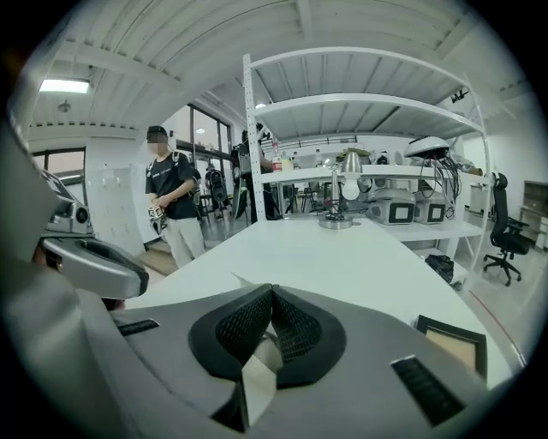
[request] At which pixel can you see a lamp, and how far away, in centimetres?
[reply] x=336, y=222, 49.2 cm
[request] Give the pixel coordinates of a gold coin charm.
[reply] Not visible
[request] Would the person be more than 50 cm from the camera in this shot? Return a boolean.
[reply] True
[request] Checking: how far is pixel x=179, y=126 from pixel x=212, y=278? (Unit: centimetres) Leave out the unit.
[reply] 518.1
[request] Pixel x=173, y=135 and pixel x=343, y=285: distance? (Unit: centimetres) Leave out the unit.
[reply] 476.2
